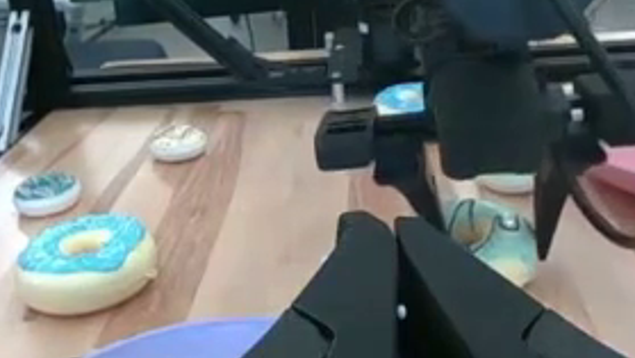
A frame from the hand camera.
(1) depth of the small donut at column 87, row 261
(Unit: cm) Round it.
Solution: 42 cm.
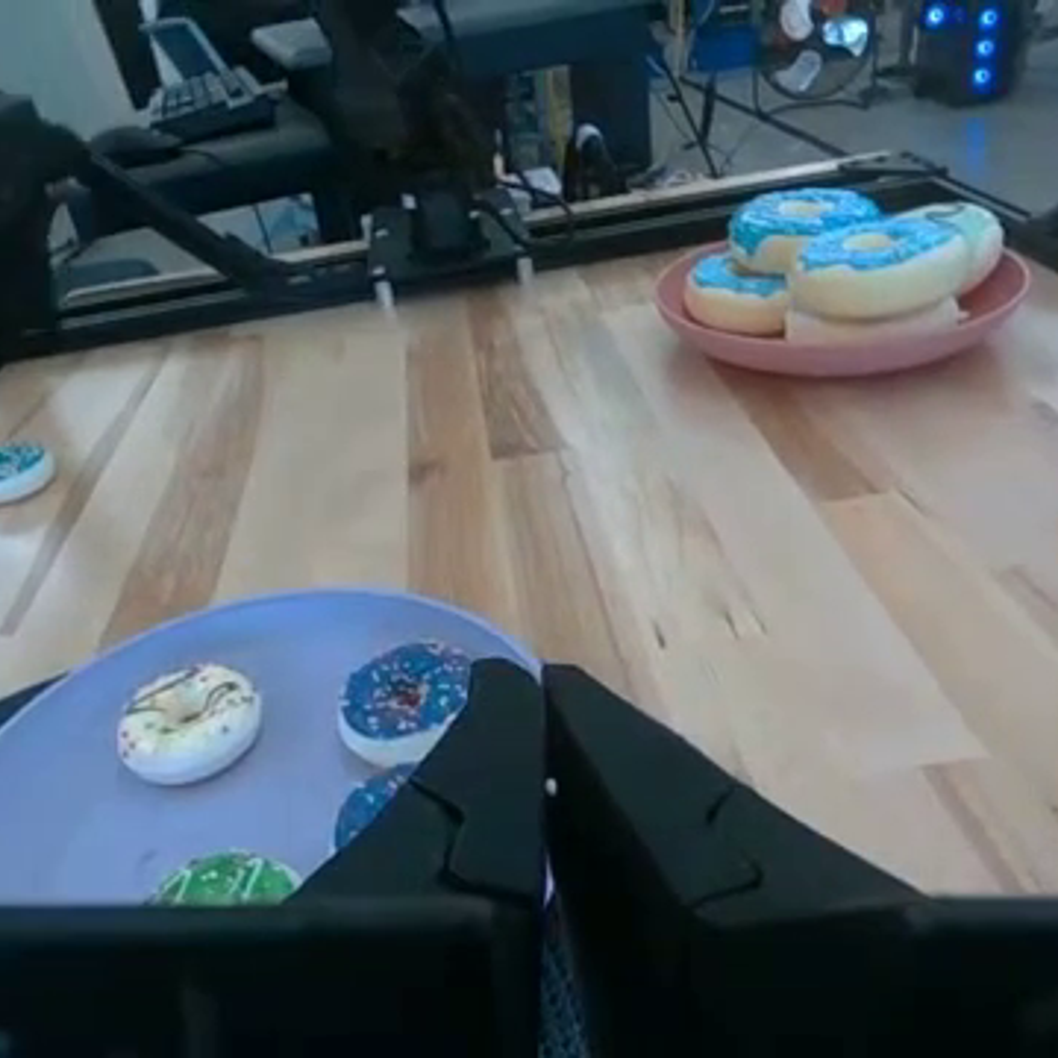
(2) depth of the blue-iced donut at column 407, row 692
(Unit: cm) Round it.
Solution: 31 cm.
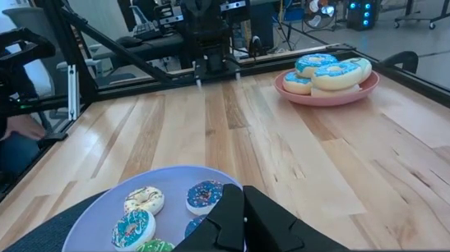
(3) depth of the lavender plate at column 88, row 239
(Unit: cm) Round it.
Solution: 28 cm.
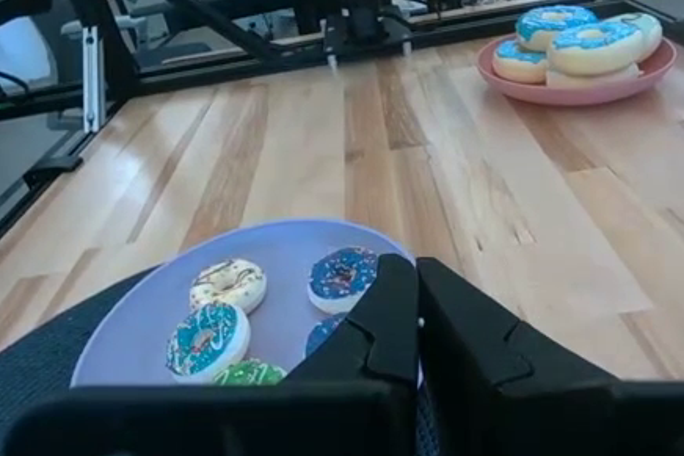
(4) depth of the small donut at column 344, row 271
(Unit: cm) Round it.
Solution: 31 cm.
